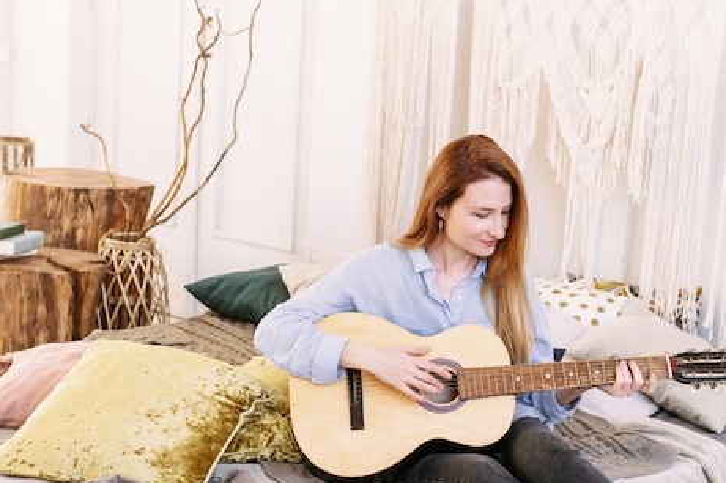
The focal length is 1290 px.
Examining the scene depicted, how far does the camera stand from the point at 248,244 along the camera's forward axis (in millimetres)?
4652

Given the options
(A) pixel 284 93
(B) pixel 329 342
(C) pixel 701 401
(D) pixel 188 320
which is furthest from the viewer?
(A) pixel 284 93

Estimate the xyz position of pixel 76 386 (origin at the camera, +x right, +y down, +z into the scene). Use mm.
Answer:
(-572, 289, 2546)

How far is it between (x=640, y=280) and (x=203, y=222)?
1.84 meters

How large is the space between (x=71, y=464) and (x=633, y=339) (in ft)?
4.84

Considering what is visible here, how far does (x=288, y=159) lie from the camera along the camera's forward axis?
4.48 meters

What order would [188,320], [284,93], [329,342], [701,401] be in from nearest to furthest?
[329,342]
[701,401]
[188,320]
[284,93]

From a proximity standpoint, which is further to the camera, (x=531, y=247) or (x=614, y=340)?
(x=531, y=247)

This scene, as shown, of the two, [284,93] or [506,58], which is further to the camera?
[284,93]

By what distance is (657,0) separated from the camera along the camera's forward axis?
345 centimetres

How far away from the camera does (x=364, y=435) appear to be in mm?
2508

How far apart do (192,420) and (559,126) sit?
1.57 m

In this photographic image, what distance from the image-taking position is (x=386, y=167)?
4014 millimetres

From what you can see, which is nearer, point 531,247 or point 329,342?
point 329,342

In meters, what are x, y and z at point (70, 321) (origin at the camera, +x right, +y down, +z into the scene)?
(-0.84, 0.23, 3.67)

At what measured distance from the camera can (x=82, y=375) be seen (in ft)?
8.48

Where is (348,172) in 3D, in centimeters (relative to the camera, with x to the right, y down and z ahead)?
(-5, -23, 419)

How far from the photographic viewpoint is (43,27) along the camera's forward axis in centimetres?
517

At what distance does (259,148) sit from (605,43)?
1.47 m

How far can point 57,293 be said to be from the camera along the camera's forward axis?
3655 mm

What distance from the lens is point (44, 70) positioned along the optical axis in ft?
17.0

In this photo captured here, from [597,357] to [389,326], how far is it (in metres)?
0.81

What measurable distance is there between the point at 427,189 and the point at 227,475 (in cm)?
71
